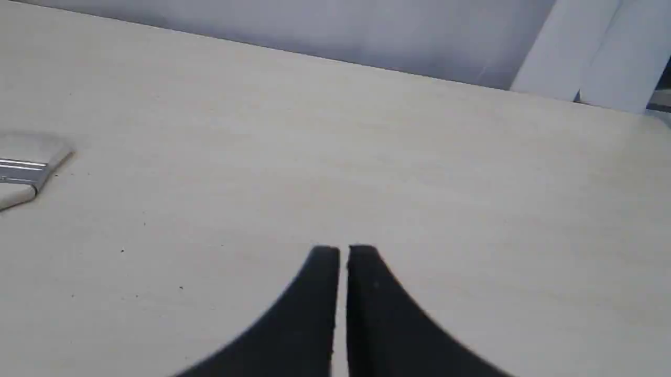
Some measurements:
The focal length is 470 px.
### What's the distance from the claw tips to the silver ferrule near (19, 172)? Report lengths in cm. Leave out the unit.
35.5

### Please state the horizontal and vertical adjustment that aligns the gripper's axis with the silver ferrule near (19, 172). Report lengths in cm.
25.3 left, then 6.3 down

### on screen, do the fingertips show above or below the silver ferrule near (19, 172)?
below

